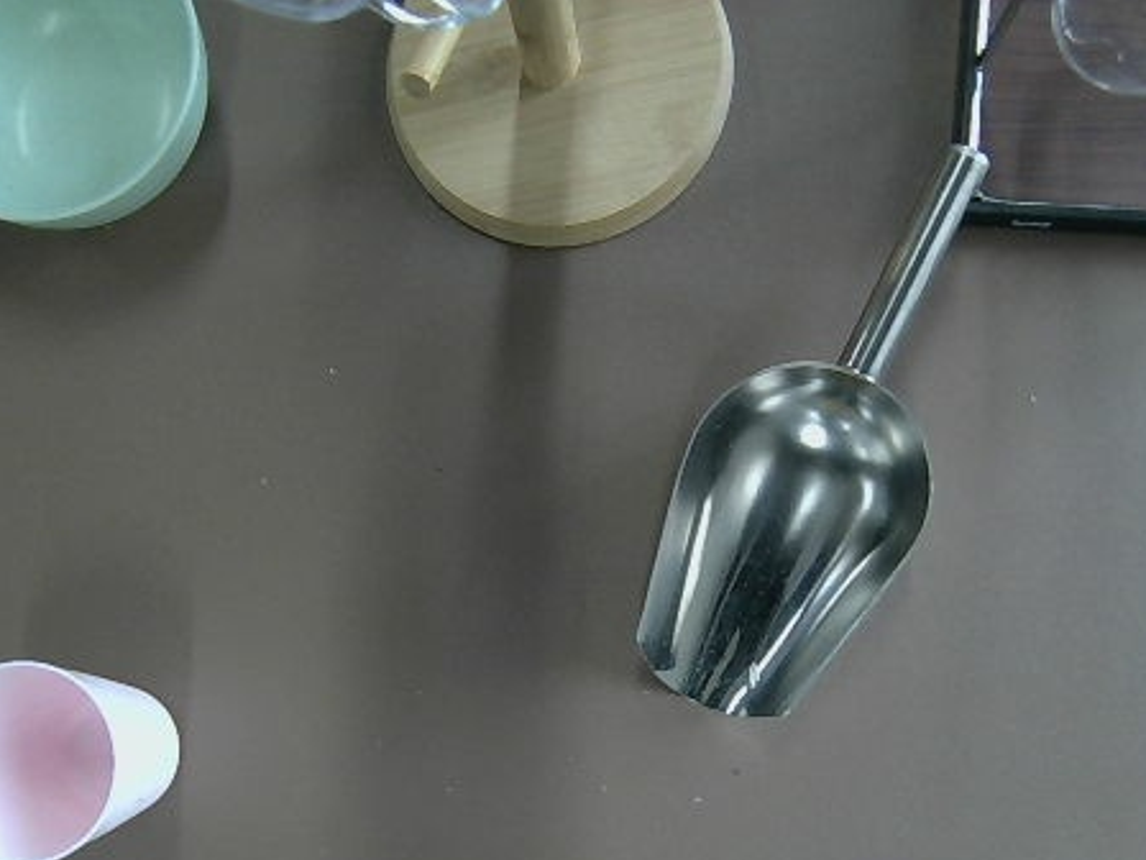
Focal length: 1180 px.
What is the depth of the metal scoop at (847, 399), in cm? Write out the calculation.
Physical span ≈ 23.7 cm
Edges: (697, 701), (971, 151)
Apparent span = √((971 - 697)² + (701 - 151)²) = 614 px
Depth = focal length × physical span / apparent span = 1180 × 23.7 / 614 = 45.5 cm
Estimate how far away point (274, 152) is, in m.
0.529
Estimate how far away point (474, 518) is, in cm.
51.4
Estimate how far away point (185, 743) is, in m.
0.521
